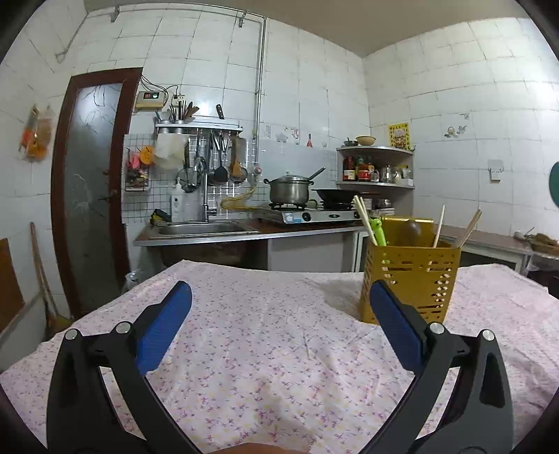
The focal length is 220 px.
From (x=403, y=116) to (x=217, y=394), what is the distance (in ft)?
7.739

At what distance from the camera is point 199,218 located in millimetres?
1353

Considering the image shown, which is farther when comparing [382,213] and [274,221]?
[382,213]

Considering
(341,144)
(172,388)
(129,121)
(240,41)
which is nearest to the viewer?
(172,388)

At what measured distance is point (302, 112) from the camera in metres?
1.677

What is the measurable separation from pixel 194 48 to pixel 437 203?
2.374 m

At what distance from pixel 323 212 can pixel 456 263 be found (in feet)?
3.278

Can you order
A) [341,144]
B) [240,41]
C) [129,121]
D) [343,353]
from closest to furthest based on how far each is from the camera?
1. [343,353]
2. [129,121]
3. [240,41]
4. [341,144]

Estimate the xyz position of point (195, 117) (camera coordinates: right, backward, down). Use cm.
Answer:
(-57.6, -128.0, -72.8)

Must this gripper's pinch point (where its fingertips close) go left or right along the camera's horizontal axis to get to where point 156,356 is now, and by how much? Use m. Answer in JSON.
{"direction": "left", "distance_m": 0.049}

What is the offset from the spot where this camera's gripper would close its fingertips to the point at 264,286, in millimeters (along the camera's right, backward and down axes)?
(-31, -304, 98)

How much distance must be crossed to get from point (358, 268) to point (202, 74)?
1.787 meters

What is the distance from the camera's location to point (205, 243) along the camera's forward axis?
946 millimetres

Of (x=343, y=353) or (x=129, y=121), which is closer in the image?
(x=343, y=353)

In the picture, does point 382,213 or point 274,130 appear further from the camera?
point 382,213

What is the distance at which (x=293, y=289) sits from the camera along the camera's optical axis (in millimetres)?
425

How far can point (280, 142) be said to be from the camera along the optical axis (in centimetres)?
160.9

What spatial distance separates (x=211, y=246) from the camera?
3.157 ft

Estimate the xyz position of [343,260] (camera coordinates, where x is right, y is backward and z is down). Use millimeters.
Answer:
(418, -1360, 244)

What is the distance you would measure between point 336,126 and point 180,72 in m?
1.458

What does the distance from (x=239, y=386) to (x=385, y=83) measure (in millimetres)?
2625

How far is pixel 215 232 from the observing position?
1.041 metres

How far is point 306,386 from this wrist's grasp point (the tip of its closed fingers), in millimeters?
147

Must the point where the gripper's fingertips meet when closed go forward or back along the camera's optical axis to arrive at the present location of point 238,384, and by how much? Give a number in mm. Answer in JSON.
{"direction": "forward", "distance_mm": 44}

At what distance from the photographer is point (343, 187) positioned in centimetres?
195.2

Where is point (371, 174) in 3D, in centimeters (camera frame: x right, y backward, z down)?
(80.8, -175.1, -42.7)

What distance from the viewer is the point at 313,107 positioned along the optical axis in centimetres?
173.0
